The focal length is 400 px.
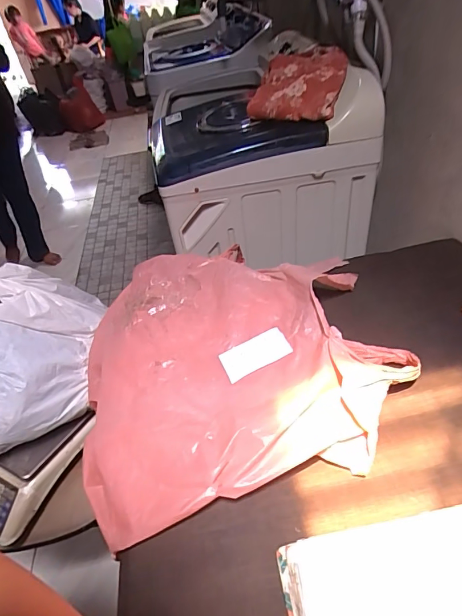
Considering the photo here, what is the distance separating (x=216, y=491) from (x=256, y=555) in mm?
80

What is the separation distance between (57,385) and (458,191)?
2.941 ft

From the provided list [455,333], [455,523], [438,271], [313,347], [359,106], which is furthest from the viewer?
[359,106]

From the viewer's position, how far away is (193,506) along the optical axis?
477mm

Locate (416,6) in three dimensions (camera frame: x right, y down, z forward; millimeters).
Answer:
(399, -648, 865)

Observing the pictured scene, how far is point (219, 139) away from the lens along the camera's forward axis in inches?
37.22

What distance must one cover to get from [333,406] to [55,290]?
2.126 ft

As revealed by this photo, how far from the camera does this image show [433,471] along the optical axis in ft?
1.644

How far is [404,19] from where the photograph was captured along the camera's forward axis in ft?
2.997

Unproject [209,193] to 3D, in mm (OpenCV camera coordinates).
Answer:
(-48, -258, 909)

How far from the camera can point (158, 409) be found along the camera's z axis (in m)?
0.571

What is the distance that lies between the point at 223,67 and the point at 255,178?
0.961 meters

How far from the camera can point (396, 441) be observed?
536 mm

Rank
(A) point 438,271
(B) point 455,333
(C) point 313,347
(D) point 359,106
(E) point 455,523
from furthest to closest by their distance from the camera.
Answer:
1. (D) point 359,106
2. (A) point 438,271
3. (B) point 455,333
4. (C) point 313,347
5. (E) point 455,523

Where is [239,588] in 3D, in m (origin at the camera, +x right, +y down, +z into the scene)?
(0.009, 0.305, 0.437)

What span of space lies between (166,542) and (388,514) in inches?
10.33

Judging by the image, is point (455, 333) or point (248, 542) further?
point (455, 333)

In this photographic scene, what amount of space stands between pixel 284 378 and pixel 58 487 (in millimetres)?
589

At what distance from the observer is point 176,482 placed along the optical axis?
0.493 metres

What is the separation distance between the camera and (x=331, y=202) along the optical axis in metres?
0.962

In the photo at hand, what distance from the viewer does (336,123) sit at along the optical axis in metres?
0.859

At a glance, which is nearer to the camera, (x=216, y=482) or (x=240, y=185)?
(x=216, y=482)
